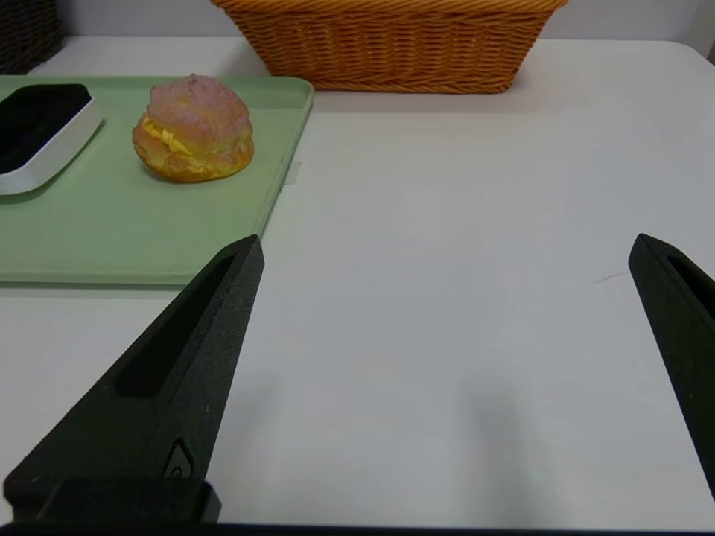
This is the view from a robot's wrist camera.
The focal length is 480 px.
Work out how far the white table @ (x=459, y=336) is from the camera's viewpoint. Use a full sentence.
The range from the camera to the white table @ (x=459, y=336) is 234mm.
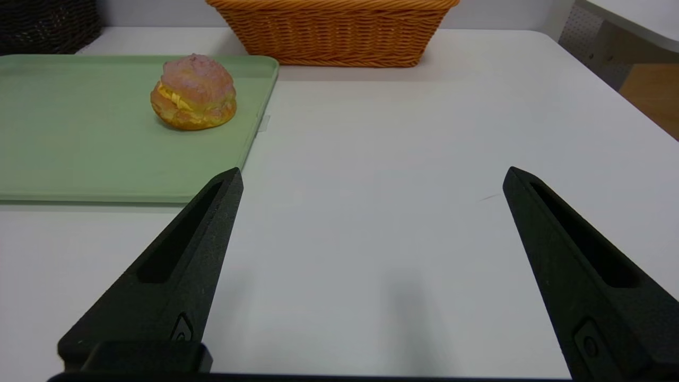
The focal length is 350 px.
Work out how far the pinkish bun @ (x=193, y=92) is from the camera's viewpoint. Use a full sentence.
The range from the camera to the pinkish bun @ (x=193, y=92) is 314mm.
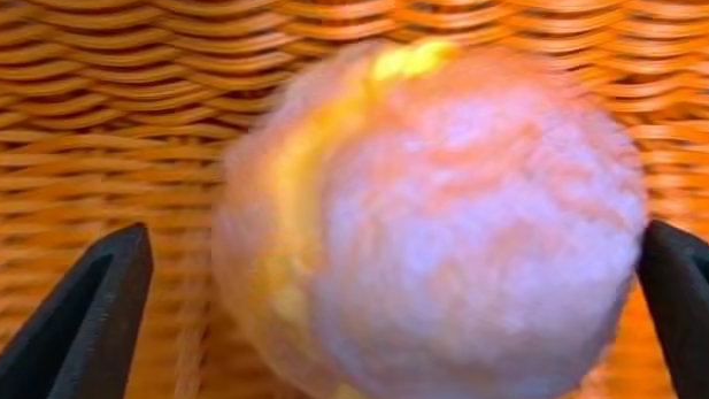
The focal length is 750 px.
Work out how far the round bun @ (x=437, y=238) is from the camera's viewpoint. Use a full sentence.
The range from the camera to the round bun @ (x=437, y=238) is 118mm.
